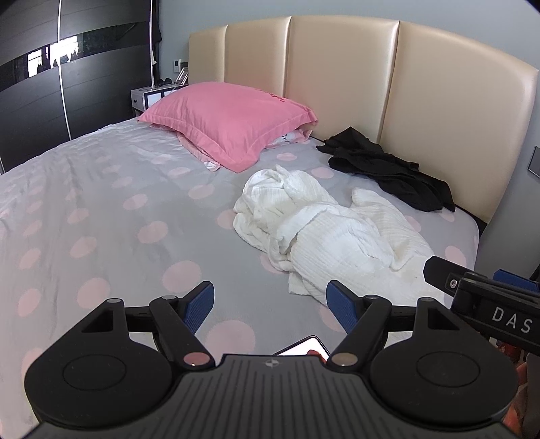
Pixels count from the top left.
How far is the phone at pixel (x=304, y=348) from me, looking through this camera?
317 mm
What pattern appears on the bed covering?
The bed covering has a pattern of pale pink dots on a grey background.
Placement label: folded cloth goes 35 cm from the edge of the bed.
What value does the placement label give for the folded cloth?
The placement label gives a value of 35 cm.
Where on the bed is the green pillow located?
The pillow is pink rather than green, and it lies near the far end of the padded headboard.
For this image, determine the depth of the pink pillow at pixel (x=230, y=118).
821 mm
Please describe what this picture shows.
The picture shows a bed with a pillow, crumpled white fabric and a dark strip of cloth lying on it, viewed from above a black gripper.
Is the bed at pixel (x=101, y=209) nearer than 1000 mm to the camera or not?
yes
